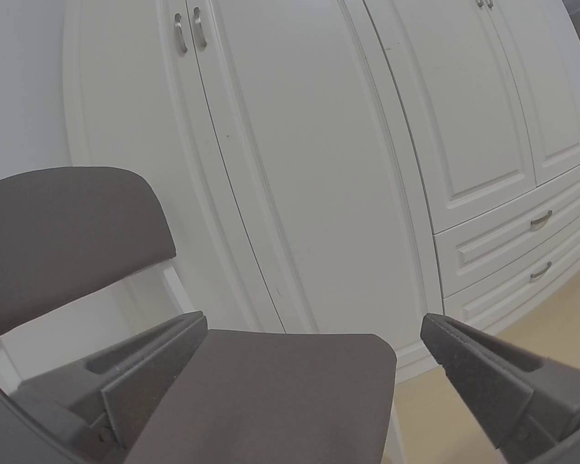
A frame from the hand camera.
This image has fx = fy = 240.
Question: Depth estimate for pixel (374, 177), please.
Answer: It's about 46.9 cm away.

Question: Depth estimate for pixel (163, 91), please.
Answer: It's about 43.1 cm away.

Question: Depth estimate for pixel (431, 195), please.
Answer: It's about 47.6 cm away.

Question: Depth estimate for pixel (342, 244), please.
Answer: It's about 50.4 cm away.

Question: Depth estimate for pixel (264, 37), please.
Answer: It's about 40.1 cm away.

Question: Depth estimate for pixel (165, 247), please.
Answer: It's about 43.5 cm away.

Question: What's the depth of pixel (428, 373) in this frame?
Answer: Roughly 60.5 cm from the viewpoint.

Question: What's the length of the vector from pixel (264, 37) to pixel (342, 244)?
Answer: approx 47.6 cm

